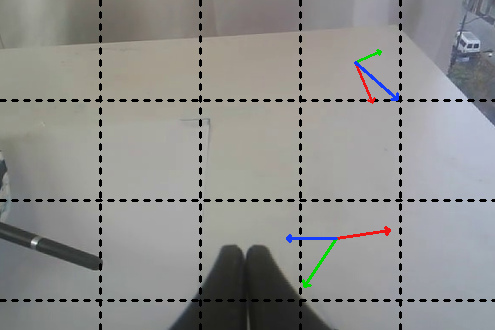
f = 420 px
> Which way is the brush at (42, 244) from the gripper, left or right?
Left
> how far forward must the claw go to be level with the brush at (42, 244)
14.0 cm
